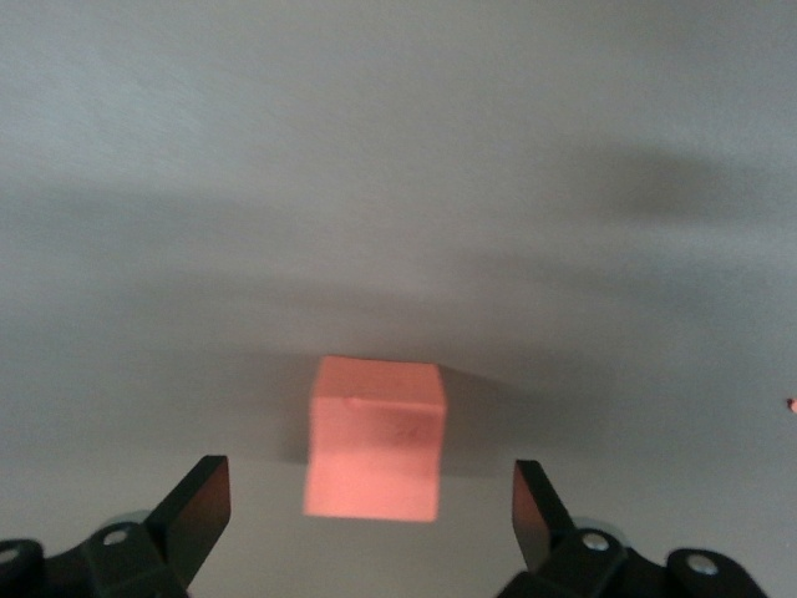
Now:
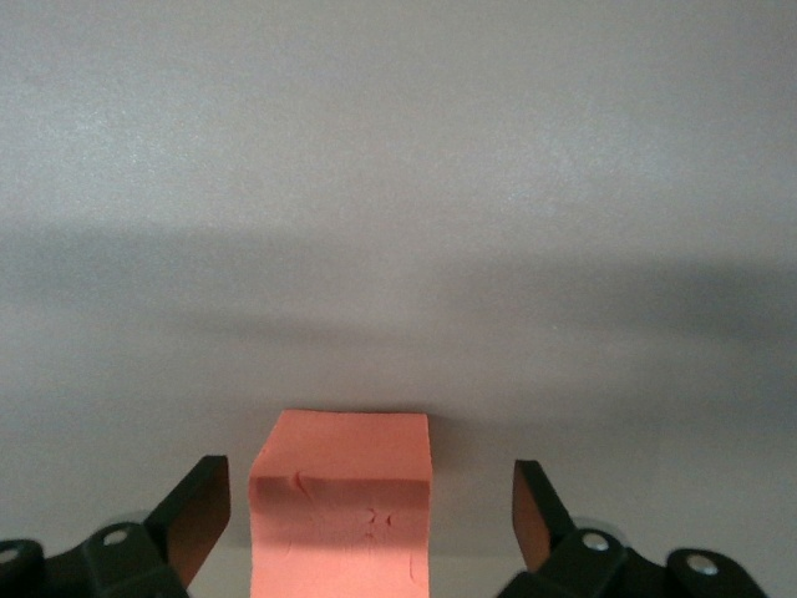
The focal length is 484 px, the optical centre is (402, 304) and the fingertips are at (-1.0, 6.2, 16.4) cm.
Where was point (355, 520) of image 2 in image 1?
[386, 433]
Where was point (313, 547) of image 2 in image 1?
[353, 452]
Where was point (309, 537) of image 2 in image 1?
[350, 445]
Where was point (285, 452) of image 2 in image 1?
[330, 386]
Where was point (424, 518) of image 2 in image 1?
[438, 437]
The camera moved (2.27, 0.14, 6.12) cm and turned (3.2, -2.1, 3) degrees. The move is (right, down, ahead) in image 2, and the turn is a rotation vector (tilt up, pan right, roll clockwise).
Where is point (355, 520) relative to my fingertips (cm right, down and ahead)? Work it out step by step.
Same point in image 1: (386, 433)
Lens distortion: small
With the camera's turn undone = (386, 433) rotated by (-3.2, 2.1, -3) degrees = (411, 463)
Disparity in y = 463 − 520 = -57 px
Pixels from centre = 463 − 304 = 159 px
Depth = (focal length × move down − pixels from centre × move ahead) ÷ disparity = (484 × 0.14 − 159 × 6.12) ÷ (-57) = (67.76 − 973.08) ÷ (-57) = -905.32 ÷ (-57) = 15.9 cm
Right of the camera = (x − centre x) × depth ÷ focal length = (355 − 402) × 15.9 ÷ 484 = -1.5 cm
Down from the camera = (y − centre y) × depth ÷ focal length = (520 − 304) × 15.9 ÷ 484 = 7.1 cm
Offset = (right, down, depth) − fingertips = (-1.5, 7.1, 15.9) − (-1.0, 6.2, 16.4) = (-0.5, 0.9, -0.5) cm
Between the fingers? yes
